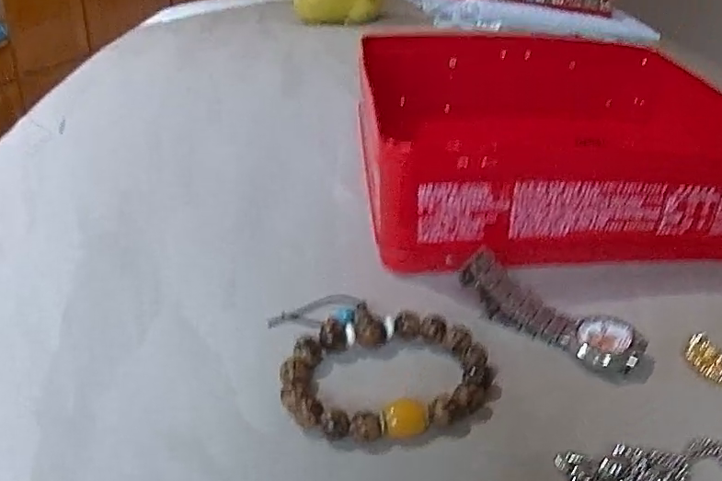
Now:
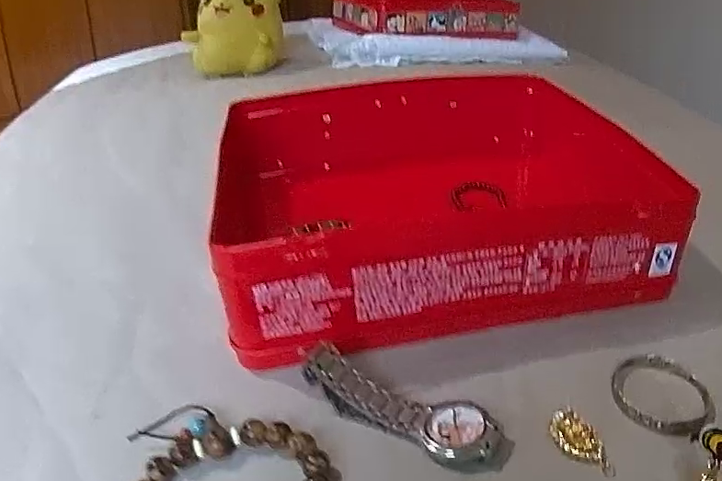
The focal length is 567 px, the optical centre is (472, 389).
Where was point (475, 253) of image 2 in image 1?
[625, 186]
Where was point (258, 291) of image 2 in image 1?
[424, 191]
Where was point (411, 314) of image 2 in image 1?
[557, 238]
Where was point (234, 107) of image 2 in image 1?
[365, 39]
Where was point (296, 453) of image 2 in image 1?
[452, 347]
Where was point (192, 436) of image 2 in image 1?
[342, 323]
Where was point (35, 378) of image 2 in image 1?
[155, 266]
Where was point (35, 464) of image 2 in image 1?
[158, 343]
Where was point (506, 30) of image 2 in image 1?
[601, 9]
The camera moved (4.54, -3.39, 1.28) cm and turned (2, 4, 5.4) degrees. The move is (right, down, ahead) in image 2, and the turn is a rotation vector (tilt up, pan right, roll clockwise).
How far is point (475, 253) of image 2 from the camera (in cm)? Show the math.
In image 1: (625, 186)
Lens distortion: too large to triangulate
Depth ≈ 25.2 cm
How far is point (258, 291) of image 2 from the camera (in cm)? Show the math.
In image 1: (424, 191)
Lens distortion: too large to triangulate
Depth ≈ 22.8 cm
